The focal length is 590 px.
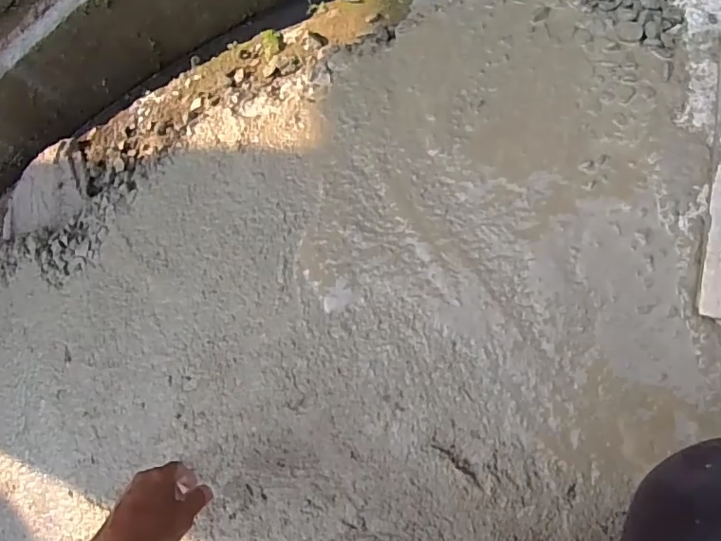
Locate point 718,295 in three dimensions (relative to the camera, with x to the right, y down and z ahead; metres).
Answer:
(0.352, 0.018, 0.500)

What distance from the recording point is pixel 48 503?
0.774 metres

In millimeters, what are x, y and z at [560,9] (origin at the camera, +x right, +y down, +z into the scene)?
(221, -329, 640)

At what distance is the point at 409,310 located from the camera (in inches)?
24.65

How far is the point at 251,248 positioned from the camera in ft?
2.318

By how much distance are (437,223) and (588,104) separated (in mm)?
216

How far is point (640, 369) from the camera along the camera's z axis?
539mm

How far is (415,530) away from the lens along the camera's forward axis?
22.99 inches

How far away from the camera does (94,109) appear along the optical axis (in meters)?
1.444

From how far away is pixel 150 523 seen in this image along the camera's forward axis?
47.2cm

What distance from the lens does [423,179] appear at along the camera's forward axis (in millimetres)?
647

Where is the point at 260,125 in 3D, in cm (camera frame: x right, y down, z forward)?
(-13.7, -18.8, 74.3)

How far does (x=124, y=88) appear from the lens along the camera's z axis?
1.415m
